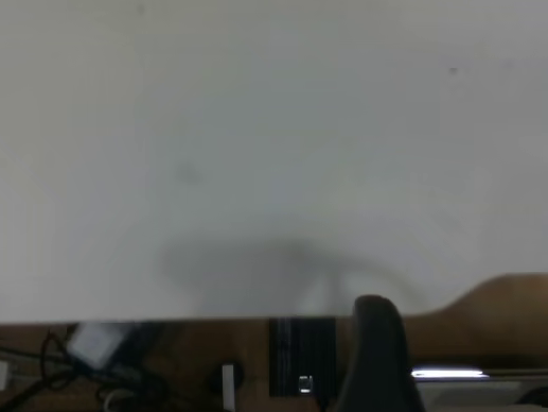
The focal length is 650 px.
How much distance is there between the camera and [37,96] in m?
0.42

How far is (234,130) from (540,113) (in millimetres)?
196

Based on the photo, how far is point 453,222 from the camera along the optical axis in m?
0.42

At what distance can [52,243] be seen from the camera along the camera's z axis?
0.42 metres

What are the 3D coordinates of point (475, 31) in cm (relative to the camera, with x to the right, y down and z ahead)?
(13.0, -11.3, 42.0)

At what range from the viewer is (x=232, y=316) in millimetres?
418

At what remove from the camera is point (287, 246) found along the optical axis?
418 mm

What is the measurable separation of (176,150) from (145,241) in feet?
0.20

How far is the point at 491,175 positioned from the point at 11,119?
0.31 metres

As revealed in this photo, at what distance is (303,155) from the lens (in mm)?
420

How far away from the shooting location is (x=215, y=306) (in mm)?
418

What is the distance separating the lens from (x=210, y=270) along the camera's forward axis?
41.9 centimetres

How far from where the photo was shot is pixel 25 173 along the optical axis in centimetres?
42.3

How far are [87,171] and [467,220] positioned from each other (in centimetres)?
24.7

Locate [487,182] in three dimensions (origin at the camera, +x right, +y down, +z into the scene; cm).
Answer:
(13.7, -1.5, 41.7)

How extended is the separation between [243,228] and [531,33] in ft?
0.74

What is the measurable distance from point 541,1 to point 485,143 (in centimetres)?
9.8

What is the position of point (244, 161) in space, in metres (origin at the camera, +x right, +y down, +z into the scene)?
(-0.019, -0.029, 0.421)
